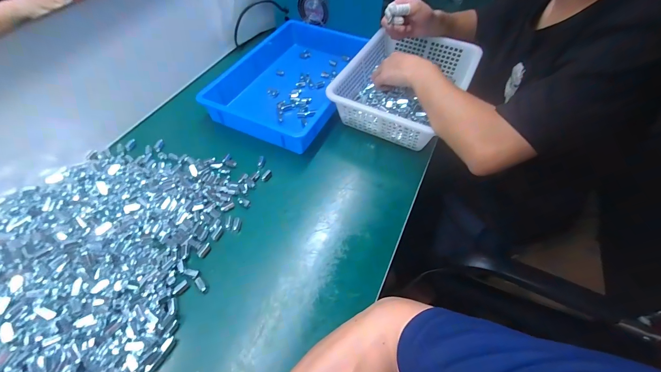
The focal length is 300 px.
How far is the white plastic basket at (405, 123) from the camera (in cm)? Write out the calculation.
Edge pixels: (326, 94), (482, 51)
Physical span ≈ 34.5 cm
Span in the image = √((482 - 326)² + (94 - 51)²) = 162 px
Distance = focal length · physical span / span in the image = 300 · 34.5 / 162 = 63.9 cm
